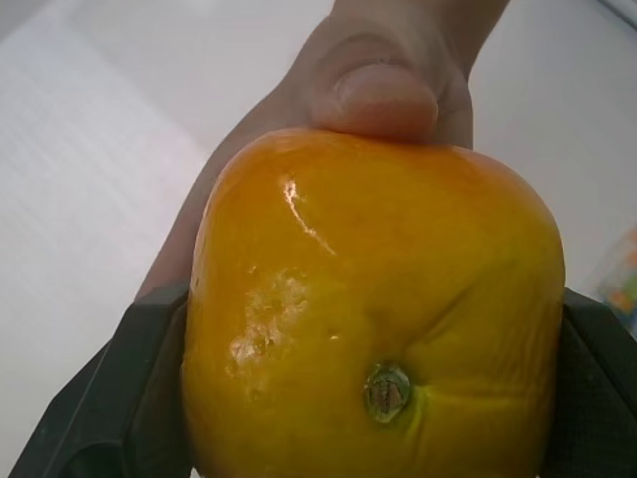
Quick one: depth of point (411, 259) (centimetres)?
=> approx. 6.7 cm
How far apart are point (406, 291) and point (247, 373) in real space, point to point (centimetres)?
=> approx. 2.4 cm
Give the depth of point (343, 352) relative to the camera. Measure in centimetres.
=> approx. 6.6 cm
Where along the depth axis is point (488, 339), counting from the camera (centimetres)?
=> approx. 6.9 cm
If I'm looking through this camera, how far away is point (247, 373) (centimetres)?
=> approx. 6.8 cm
how far apart point (441, 439) and point (411, 259)
Measure in centimetres.
=> approx. 2.4 cm
